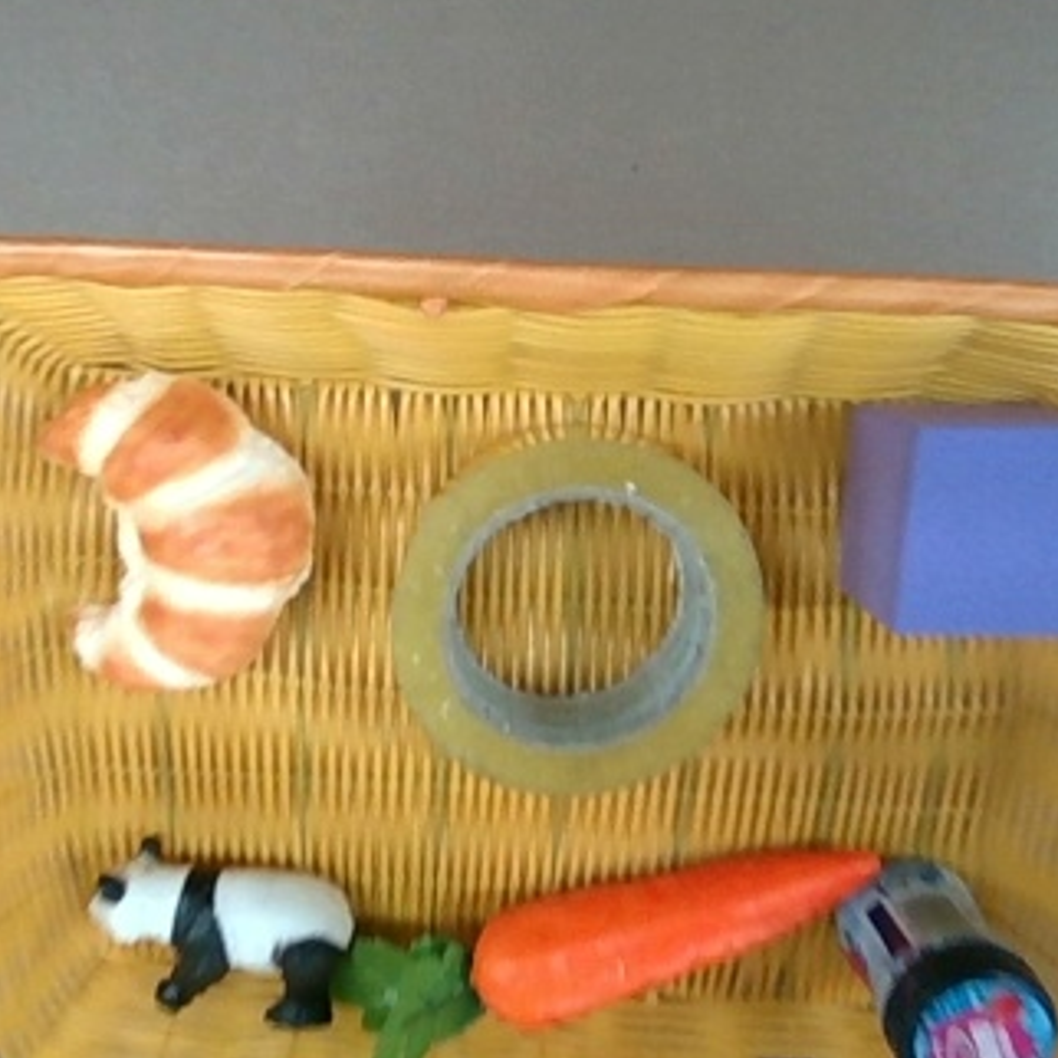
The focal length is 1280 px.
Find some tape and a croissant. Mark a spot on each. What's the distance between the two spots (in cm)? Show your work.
Tape: pixel (612, 737), depth: about 39.5 cm
Croissant: pixel (218, 507), depth: about 37.4 cm
Difference across the image: about 13.7 cm
Depth difference = 39.5 - 37.4 = 2.1 cm
Total distance = sqrt(difference across the image^2 + depth difference^2) = sqrt(13.7^2 + 2.1^2) = 13.9 cm
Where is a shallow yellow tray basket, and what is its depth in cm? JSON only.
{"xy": [1056, 770], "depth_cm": 42.5}
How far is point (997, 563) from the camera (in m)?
0.360
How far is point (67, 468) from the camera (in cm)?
41.9
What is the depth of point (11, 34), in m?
0.394
